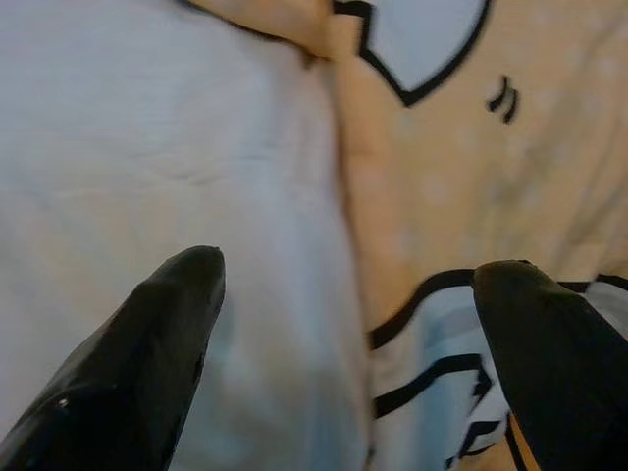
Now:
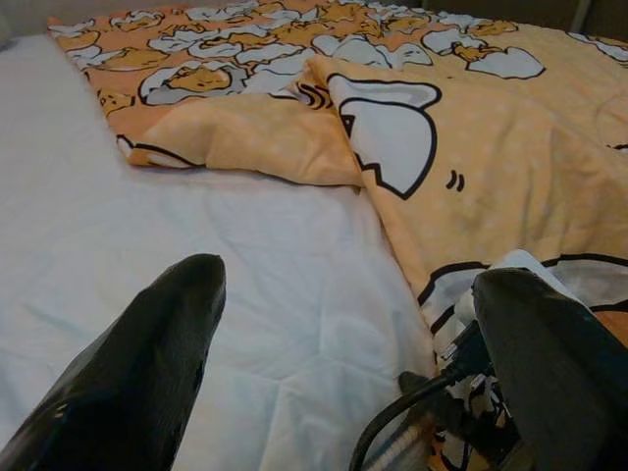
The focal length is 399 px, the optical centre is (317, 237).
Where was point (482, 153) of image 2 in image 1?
[560, 61]
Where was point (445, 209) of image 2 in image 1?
[474, 152]
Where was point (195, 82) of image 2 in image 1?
out of view
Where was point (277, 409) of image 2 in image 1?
out of view
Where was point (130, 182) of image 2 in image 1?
out of view
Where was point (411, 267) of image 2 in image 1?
[378, 262]
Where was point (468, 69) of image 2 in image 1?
out of view
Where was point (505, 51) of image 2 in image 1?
out of view
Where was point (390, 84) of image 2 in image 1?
out of view
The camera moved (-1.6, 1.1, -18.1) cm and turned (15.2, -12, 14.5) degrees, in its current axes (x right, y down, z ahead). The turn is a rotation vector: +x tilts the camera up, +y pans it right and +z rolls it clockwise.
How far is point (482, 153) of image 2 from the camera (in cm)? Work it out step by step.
In image 1: (560, 61)
Lens distortion: small
Without the rotation = (560, 61) rotated by (-15.2, 12, -14.5) degrees = (613, 94)
Disparity in x = 613 - 482 = 131 px
Pixels from centre = 613 - 317 = 296 px
Depth = (focal length * move right - pixels from centre * move ahead) / disparity = (399 * (-1.6) - 296 * (-18.1)) / 131 = (-638.4 - (-5357.6)) / 131 = 4719.2 / 131 = 36.0 cm
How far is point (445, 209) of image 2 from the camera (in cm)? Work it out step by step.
In image 1: (474, 152)
Lens distortion: small
Without the rotation = (474, 152) rotated by (-15.2, 12, -14.5) degrees = (556, 205)
Disparity in x = 556 - 445 = 111 px
Pixels from centre = 556 - 317 = 239 px
Depth = (focal length * move right - pixels from centre * move ahead) / disparity = (399 * (-1.6) - 239 * (-18.1)) / 111 = (-638.4 - (-4325.9)) / 111 = 3687.5 / 111 = 33.2 cm
